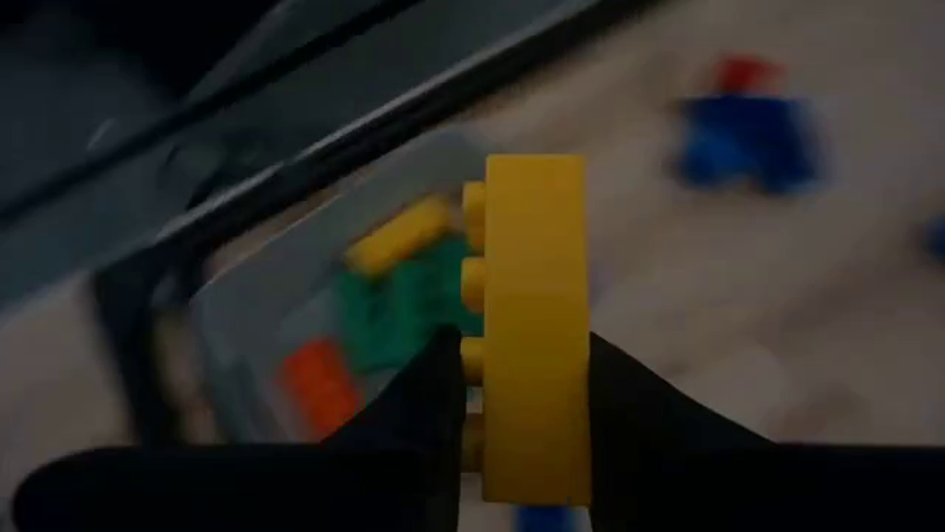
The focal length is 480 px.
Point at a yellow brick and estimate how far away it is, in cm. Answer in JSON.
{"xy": [536, 452], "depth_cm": 8.6}
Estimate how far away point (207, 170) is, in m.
1.414
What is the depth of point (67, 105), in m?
1.541
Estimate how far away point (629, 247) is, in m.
0.331
